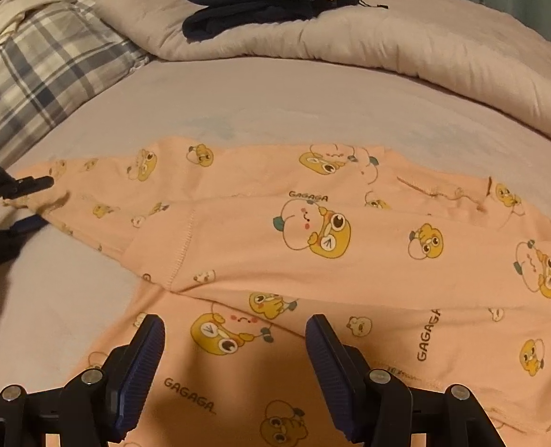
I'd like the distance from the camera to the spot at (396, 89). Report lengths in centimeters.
About 33.3 centimeters
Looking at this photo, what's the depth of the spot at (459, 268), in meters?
About 0.163 meters
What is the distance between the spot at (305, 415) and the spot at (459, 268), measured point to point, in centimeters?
About 13.1 centimeters
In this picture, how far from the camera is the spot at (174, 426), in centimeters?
About 11.9 centimeters
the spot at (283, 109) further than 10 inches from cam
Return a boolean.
True
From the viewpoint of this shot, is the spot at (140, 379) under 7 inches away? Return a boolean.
True
